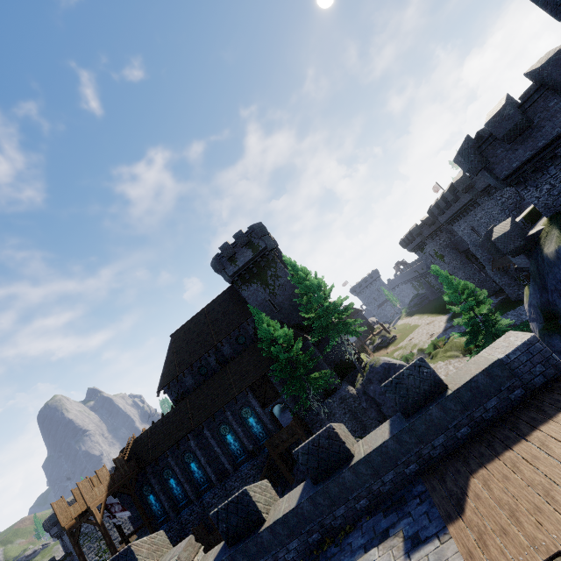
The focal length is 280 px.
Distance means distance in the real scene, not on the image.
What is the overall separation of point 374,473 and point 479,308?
2408 cm

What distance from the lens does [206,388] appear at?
31.2 m

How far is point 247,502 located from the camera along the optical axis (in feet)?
25.3

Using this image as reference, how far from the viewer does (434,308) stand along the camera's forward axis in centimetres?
6562

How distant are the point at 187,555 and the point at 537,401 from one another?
10029 millimetres

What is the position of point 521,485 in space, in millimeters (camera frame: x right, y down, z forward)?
(4135, 3517, 4820)

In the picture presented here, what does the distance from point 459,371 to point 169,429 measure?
1263 inches

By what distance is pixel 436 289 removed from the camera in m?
75.4

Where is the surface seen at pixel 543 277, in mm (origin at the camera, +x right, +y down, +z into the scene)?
(16023, -187, 17062)

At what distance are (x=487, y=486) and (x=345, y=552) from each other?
344cm

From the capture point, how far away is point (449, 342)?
1346 inches

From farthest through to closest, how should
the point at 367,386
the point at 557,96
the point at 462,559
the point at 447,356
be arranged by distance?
1. the point at 447,356
2. the point at 367,386
3. the point at 557,96
4. the point at 462,559

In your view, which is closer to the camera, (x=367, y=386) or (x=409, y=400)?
(x=409, y=400)

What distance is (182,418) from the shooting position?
3069cm

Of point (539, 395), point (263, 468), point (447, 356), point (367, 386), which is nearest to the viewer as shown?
point (539, 395)

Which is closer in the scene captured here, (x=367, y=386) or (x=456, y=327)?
(x=367, y=386)

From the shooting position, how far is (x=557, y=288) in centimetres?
1606

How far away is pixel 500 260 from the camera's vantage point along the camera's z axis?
120 ft

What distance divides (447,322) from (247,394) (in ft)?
132

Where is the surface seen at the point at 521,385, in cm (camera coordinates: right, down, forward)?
(562, 244, 655)

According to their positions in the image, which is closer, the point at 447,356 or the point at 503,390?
the point at 503,390

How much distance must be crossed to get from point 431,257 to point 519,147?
42.3 metres

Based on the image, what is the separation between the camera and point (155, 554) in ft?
28.3
